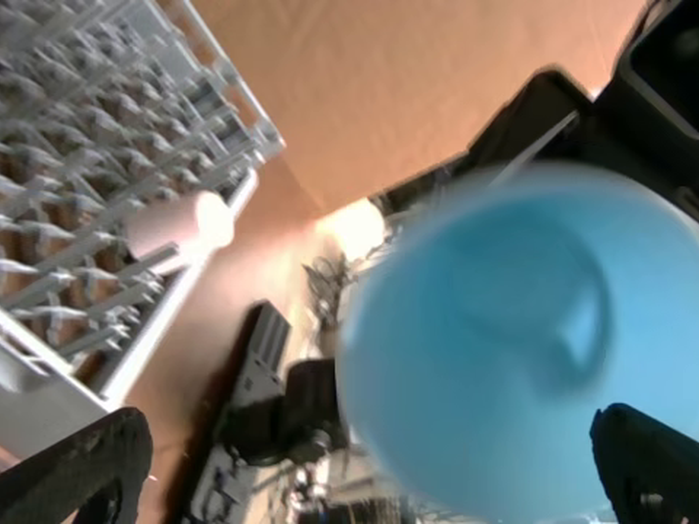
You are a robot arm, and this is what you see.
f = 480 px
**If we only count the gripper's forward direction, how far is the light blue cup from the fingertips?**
4.7 cm

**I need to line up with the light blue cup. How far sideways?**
2.7 cm right

